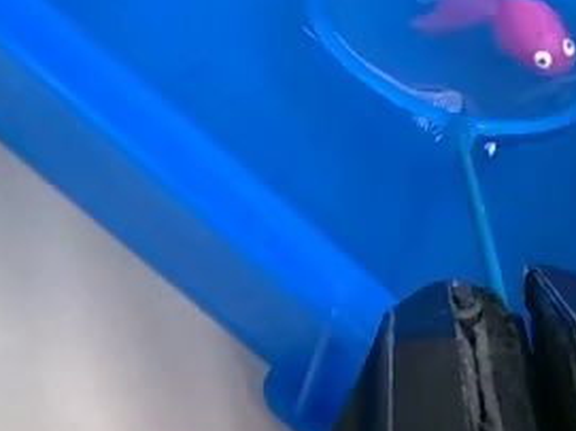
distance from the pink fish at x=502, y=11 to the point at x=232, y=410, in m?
0.115 m.
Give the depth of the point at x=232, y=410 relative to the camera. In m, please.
0.173 m.
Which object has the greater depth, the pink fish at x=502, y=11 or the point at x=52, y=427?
The pink fish at x=502, y=11.
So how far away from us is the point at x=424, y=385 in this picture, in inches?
2.6 in.
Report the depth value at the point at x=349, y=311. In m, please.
0.114 m.
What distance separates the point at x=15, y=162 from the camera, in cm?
18.9 cm.
